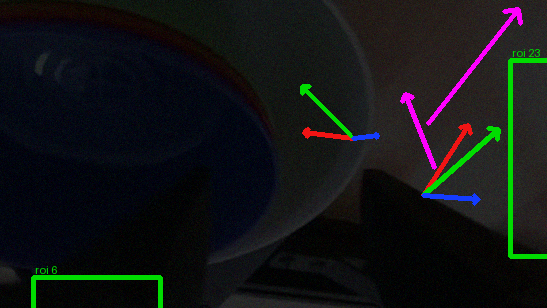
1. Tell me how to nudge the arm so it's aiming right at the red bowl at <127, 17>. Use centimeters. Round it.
left 4, then up 3
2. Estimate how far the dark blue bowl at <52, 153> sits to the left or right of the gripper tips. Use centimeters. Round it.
left 7
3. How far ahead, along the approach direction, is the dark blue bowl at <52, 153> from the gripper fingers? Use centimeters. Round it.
6
